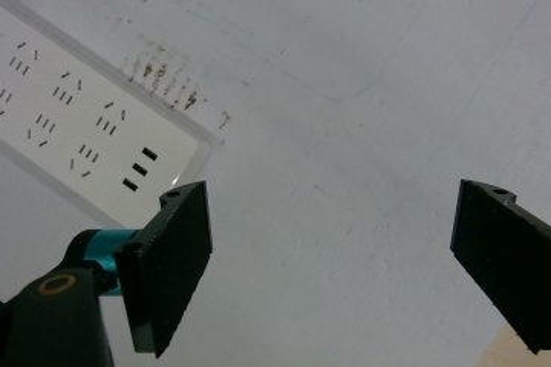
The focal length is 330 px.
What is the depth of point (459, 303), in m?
0.26
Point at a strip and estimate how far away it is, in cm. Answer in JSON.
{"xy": [71, 130], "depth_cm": 25.1}
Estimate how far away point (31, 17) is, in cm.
28.1
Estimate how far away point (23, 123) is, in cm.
25.3
